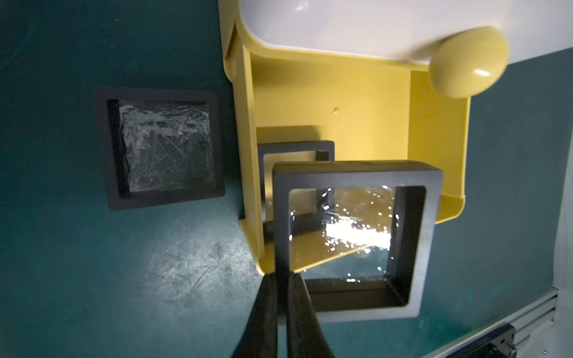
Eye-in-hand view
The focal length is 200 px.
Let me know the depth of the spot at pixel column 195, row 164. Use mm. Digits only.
145
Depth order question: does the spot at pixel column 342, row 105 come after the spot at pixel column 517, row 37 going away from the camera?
yes
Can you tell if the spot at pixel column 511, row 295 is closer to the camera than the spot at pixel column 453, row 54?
no
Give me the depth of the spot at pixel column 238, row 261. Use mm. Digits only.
171
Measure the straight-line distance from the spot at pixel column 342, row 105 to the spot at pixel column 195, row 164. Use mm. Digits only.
137
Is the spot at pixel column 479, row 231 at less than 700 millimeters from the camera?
yes
